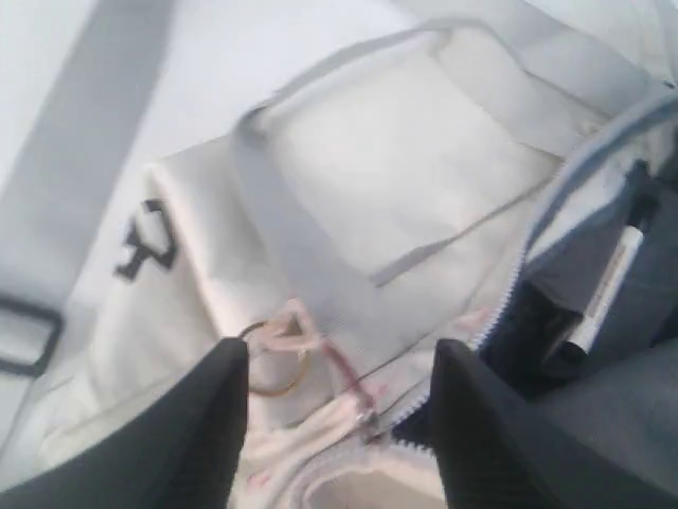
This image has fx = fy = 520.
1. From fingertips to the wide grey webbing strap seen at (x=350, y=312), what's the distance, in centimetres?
10.7 cm
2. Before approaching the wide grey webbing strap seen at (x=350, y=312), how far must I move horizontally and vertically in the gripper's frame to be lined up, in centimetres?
0.4 cm right; 4.1 cm down
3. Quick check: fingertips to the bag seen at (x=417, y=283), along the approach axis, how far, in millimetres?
136 mm
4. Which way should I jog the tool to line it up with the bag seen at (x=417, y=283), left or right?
right
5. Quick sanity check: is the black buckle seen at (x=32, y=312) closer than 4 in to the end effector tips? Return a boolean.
false
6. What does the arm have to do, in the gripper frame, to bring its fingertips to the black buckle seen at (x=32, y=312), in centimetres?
12.3 cm left; 3.2 cm down; 8.5 cm forward
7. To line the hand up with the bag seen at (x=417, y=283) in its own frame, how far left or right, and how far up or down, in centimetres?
3.9 cm right; 4.5 cm down
